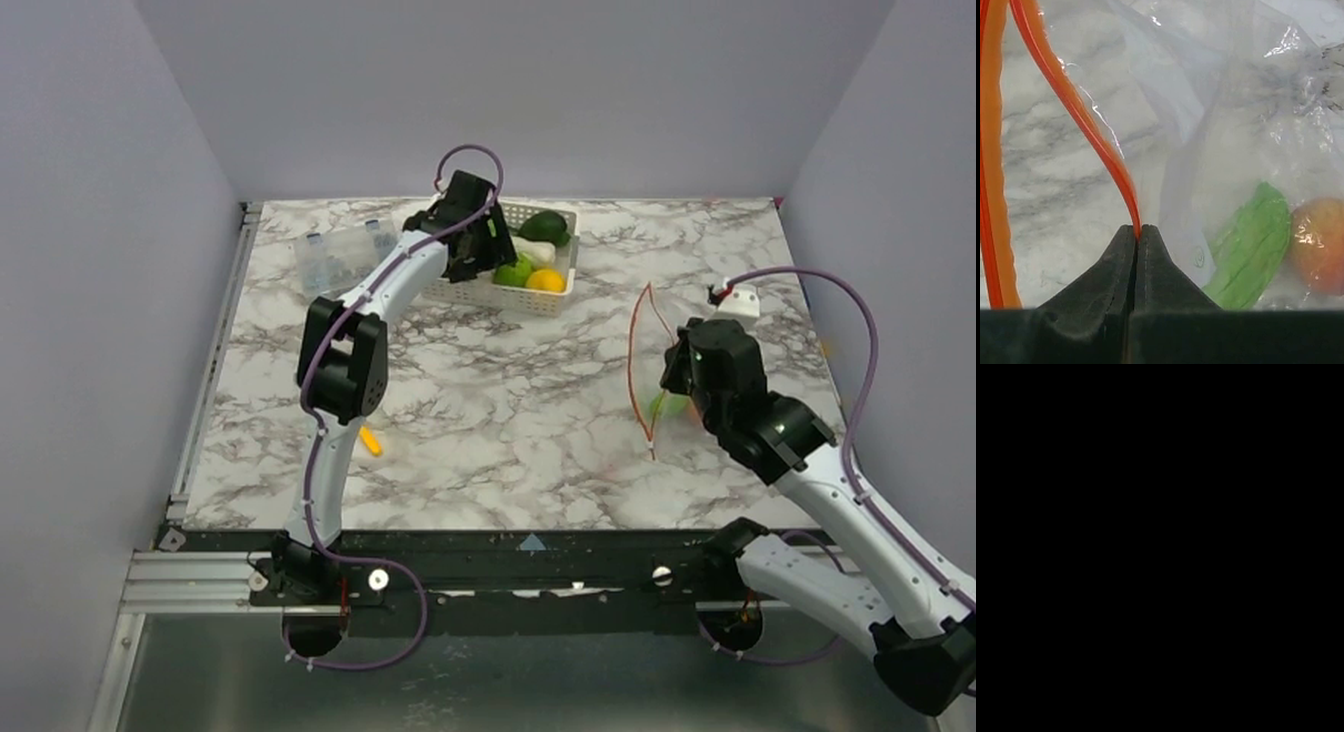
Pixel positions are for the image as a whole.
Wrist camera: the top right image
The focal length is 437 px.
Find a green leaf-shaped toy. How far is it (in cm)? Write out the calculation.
Position in the image: (1250, 249)
Opposite edges: (1222, 229), (1278, 268)
Size in pixels = √((1278 - 1222)² + (268 - 229)²) = 68 px
Real size ≈ 4.9 cm
Depth = focal length · real size / size in pixels = 437 · 4.9 / 68 = 31.5 cm
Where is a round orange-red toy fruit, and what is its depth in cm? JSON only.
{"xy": [1335, 244], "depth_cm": 31.7}
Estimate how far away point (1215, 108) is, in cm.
35.9
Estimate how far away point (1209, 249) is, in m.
0.338
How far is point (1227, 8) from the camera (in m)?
0.386
